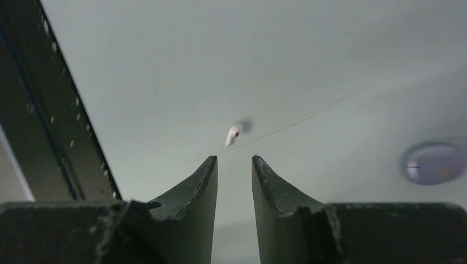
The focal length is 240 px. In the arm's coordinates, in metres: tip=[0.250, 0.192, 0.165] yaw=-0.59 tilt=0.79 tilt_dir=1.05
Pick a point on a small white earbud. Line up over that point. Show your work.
Small white earbud: at (235, 132)
Where the gripper would land: (243, 134)
Offset right in the image ≈ -0.010 m
Offset up in the image ≈ 0.003 m
Image right, in the arm's axes = (cos(yaw), sin(yaw)) = (cos(-0.59), sin(-0.59)) = (0.831, -0.556)
Image up, in the arm's axes = (-sin(yaw), cos(yaw)) = (0.556, 0.831)
Move = offset right * image right + offset up * image up = -0.010 * (0.831, -0.556) + 0.003 * (0.556, 0.831) = (-0.007, 0.008) m
New position = tip + move = (0.250, 0.192) + (-0.007, 0.008) = (0.243, 0.200) m
Length of the move = sqrt((-0.007)^2 + 0.008^2) = 0.011 m
Lined up before the move (within 0.02 m)? 0.011 < 0.02, so yes
